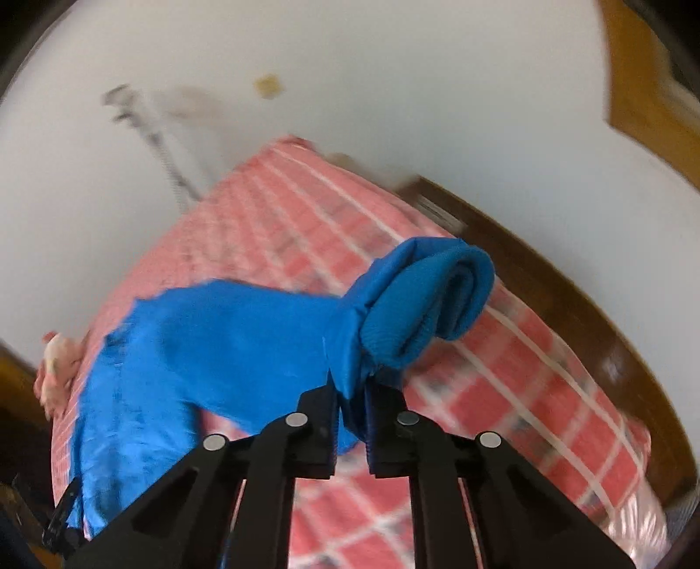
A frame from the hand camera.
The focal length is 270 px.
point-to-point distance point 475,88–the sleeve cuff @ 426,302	1.00 metres.
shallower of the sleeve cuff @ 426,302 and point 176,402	The sleeve cuff @ 426,302.
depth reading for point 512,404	0.15 metres.
